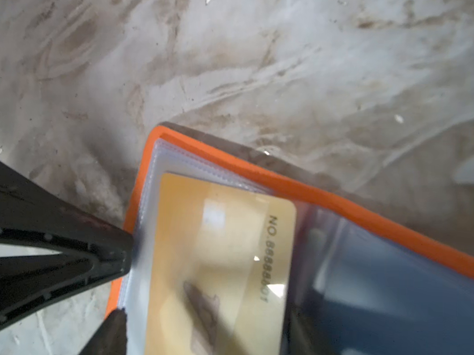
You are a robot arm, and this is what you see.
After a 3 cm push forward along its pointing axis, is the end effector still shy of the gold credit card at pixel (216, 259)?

Nope

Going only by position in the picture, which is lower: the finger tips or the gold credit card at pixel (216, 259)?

The finger tips

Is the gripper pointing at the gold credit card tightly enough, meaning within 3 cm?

Yep

